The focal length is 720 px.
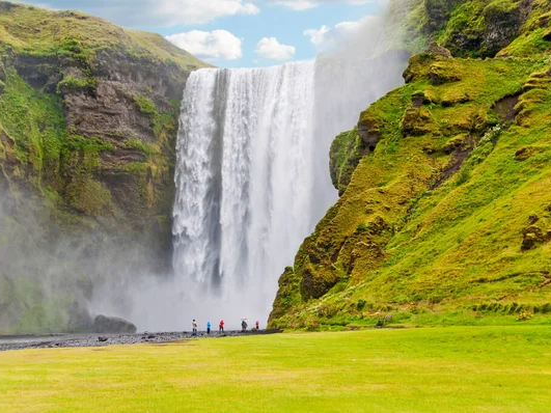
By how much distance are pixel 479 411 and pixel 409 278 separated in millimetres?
27313

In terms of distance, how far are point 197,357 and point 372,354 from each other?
7.37 metres

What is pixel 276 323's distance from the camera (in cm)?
5382

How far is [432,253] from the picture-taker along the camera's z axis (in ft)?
146

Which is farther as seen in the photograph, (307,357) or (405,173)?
(405,173)

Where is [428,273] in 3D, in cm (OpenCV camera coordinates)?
(892, 391, 4209)

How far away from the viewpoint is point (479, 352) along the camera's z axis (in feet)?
84.2

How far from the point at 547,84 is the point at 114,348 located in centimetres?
3865

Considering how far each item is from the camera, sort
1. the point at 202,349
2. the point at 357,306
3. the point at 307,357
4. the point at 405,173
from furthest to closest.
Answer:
the point at 405,173, the point at 357,306, the point at 202,349, the point at 307,357

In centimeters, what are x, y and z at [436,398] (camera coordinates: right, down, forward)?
(392, 469, 1752)

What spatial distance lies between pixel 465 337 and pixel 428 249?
17341 millimetres

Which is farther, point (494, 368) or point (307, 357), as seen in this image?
point (307, 357)

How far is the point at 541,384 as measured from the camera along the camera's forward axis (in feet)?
61.7

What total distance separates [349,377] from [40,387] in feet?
29.8

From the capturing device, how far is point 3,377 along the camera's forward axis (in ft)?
79.0

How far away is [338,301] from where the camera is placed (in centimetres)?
4604

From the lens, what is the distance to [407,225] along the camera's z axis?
51831 millimetres

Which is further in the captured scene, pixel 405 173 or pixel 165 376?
pixel 405 173

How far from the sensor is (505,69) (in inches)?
2515

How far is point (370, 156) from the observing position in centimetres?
6101

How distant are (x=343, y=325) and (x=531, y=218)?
1204 cm

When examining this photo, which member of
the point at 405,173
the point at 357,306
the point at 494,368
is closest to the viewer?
the point at 494,368

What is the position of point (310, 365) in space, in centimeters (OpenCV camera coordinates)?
(121, 544, 2464)
